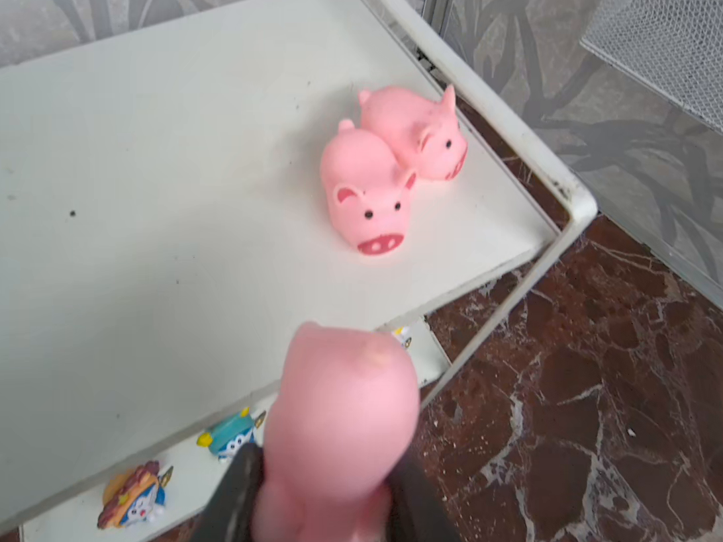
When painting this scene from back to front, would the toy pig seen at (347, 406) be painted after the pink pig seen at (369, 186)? Yes.
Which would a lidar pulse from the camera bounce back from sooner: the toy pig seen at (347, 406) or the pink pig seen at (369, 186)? The toy pig.
